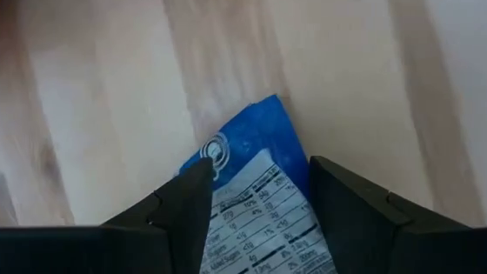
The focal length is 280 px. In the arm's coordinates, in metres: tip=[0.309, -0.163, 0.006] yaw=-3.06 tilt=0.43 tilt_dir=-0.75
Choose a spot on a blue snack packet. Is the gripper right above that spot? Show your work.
Blue snack packet: at (259, 196)
Spot straight below the gripper: (265, 168)
Offset right in the image ≈ -0.002 m
Offset up in the image ≈ -0.012 m
Image right, in the arm's axes = (cos(yaw), sin(yaw)) = (cos(-3.06), sin(-3.06)) = (-0.997, -0.082)
Image up, in the arm's axes = (-sin(yaw), cos(yaw)) = (0.082, -0.997)
Move = offset right × image right + offset up × image up = -0.002 × (-0.997, -0.082) + (-0.012) × (0.082, -0.997) = (0.001, 0.012) m
New position = tip + move = (0.309, -0.163) + (0.001, 0.012) = (0.310, -0.151) m
Distance to move = √(0.001² + 0.012²) = 0.012 m
Lined up (within 0.02 m)? 0.012 < 0.02, so yes
